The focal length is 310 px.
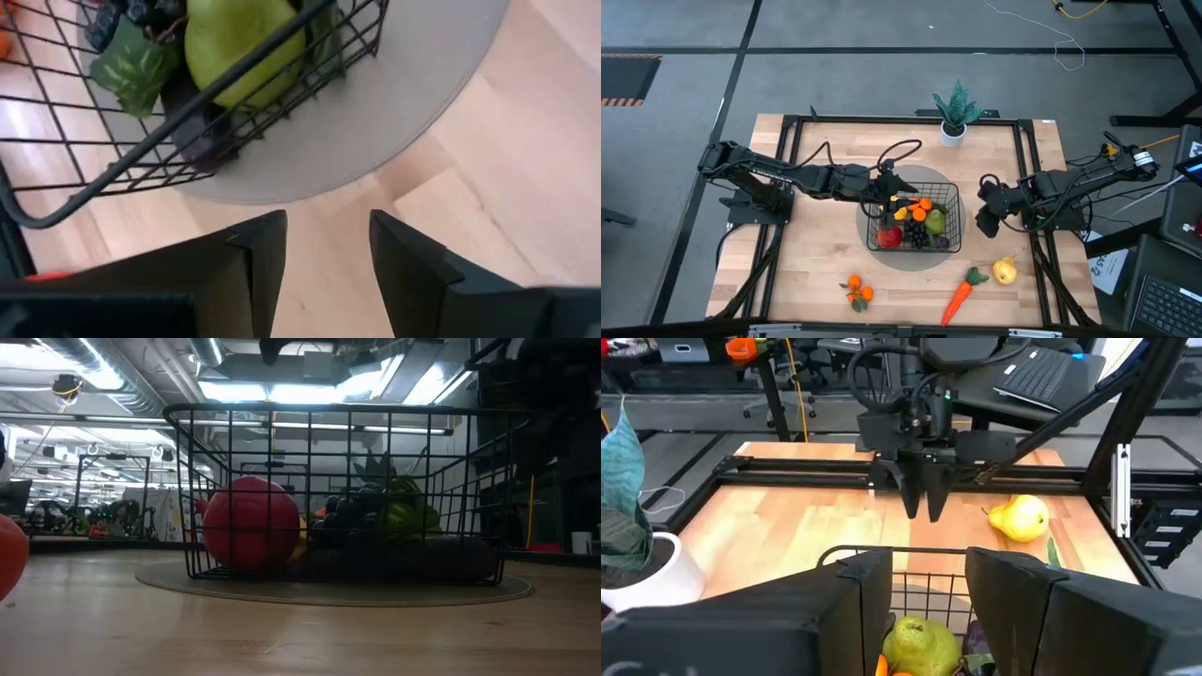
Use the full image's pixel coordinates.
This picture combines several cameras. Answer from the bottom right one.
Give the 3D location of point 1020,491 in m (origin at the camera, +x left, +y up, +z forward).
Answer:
(-0.223, 0.036, 0.579)

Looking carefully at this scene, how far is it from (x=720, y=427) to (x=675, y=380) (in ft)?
3.946

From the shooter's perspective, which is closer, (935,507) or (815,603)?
(815,603)

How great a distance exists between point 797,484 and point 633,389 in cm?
415.1

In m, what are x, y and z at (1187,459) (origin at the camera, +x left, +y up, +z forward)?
(-2.145, 0.384, 2.281)

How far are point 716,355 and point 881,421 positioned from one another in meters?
1.777

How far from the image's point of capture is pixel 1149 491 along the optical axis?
562mm

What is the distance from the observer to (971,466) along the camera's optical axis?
297 millimetres

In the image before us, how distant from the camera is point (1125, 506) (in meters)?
0.509

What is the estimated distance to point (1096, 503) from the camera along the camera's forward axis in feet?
1.844

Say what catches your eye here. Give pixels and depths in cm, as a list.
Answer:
- green pear [920,642]: 27.8 cm

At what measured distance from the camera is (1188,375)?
2.727 m

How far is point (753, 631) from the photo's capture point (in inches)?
1.41

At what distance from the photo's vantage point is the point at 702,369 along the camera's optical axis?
1.598m

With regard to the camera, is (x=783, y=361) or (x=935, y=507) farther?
(x=783, y=361)

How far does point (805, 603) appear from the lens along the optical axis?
0.046m

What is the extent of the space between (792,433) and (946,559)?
2436 mm

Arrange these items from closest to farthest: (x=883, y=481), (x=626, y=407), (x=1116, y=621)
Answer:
(x=1116, y=621) → (x=883, y=481) → (x=626, y=407)
